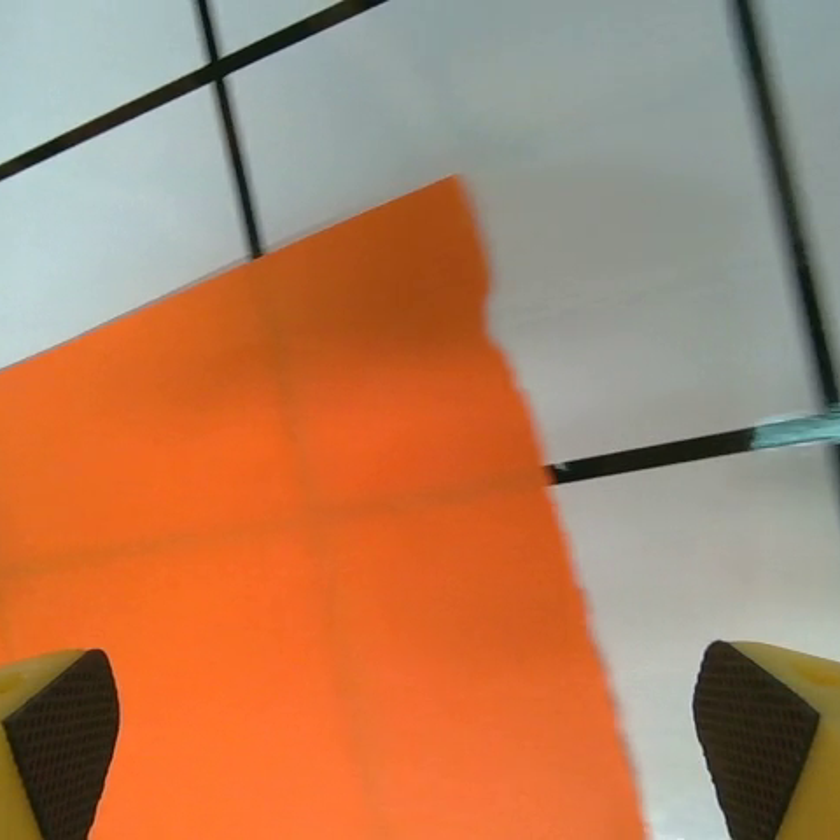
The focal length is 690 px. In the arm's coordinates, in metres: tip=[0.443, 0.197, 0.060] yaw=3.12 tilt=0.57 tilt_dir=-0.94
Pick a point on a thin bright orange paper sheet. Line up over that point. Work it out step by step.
Thin bright orange paper sheet: at (268, 489)
Going straight down, the gripper lands at: (490, 593)
Offset right in the picture ≈ -0.048 m
Offset up in the picture ≈ 0.020 m
Picture right, in the arm's axes = (cos(yaw), sin(yaw)) = (cos(3.12), sin(3.12)) = (-1.000, 0.022)
Picture up, in the arm's axes = (-sin(yaw), cos(yaw)) = (-0.022, -1.000)
Move = offset right × picture right + offset up × picture up = -0.048 × (-1.000, 0.022) + 0.020 × (-0.022, -1.000) = (0.048, -0.021) m
New position = tip + move = (0.443, 0.197) + (0.048, -0.021) = (0.491, 0.176) m
Distance to move = √(0.048² + (-0.021)²) = 0.052 m
Lined up to begin with (within 0.02 m)? 0.052 ≥ 0.02, so no
